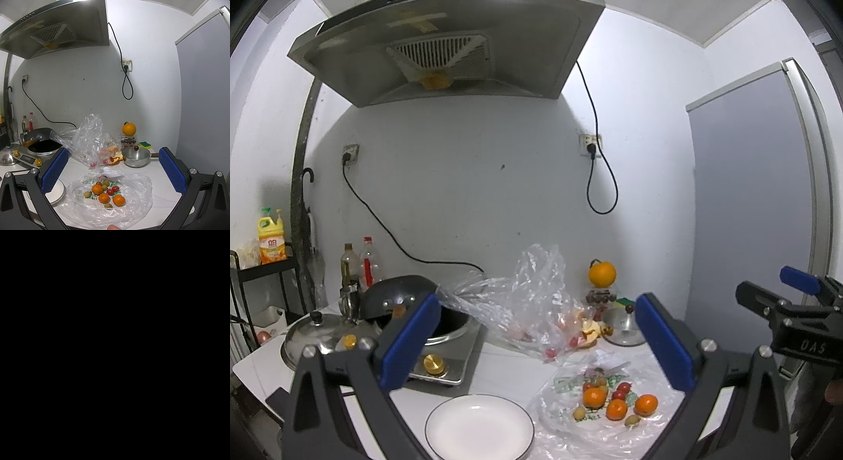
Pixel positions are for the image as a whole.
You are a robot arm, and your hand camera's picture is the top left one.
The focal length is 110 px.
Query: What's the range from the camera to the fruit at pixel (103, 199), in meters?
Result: 0.303 meters
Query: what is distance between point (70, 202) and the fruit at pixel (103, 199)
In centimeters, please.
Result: 13.1 centimeters
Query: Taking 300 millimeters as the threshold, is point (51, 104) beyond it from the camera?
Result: yes
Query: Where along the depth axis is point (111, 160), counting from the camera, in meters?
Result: 0.584 meters
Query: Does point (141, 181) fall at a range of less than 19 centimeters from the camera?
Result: no
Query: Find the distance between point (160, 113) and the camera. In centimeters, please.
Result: 84.0 centimeters
